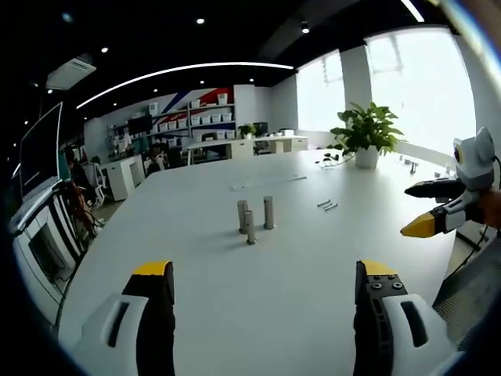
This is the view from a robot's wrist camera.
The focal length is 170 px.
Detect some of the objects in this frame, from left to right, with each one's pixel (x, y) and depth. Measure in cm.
white desk: [124, 175]; 235.6 cm
white storage bin: [195, 120]; 446.1 cm
white storage bin: [216, 118]; 464.1 cm
white storage bin: [222, 98]; 453.5 cm
white desk: [236, 148]; 286.5 cm
metal cylinder: [242, 205]; 29.6 cm
green potted plant: [246, 131]; 323.9 cm
metal cylinder: [248, 215]; 28.2 cm
white desk: [264, 251]; 26.4 cm
metal cylinder: [269, 223]; 32.3 cm
green potted plant: [367, 134]; 64.9 cm

